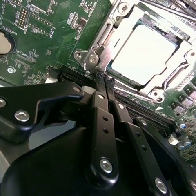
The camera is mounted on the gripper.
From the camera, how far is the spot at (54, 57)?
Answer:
Around 14.8cm
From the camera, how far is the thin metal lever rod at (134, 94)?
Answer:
Around 16.6cm
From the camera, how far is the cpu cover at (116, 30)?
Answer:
Around 12.8cm
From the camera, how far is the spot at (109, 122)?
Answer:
Around 9.2cm
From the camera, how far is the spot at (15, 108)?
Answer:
Around 7.2cm
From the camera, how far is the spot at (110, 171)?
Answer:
Around 6.3cm
